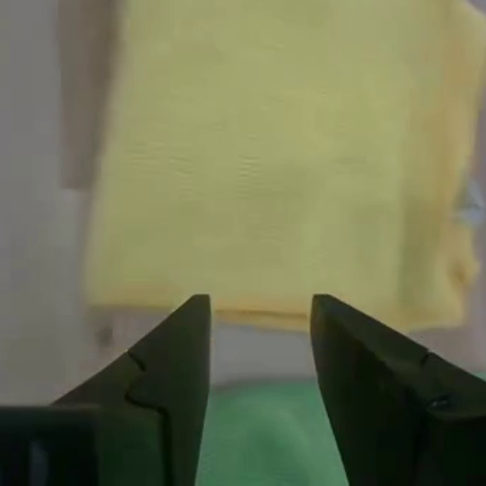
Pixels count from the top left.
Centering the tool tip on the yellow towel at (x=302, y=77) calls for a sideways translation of 2.4 cm to the right.
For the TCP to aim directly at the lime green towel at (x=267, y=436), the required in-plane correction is 0.7 cm to the right and 6.9 cm down.
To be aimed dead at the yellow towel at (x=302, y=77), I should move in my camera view up.
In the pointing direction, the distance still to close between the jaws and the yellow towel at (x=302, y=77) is 10.3 cm.
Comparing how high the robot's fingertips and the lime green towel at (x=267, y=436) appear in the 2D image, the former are higher.
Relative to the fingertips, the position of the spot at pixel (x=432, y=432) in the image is lower.
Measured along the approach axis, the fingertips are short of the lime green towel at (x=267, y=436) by 3.1 cm.
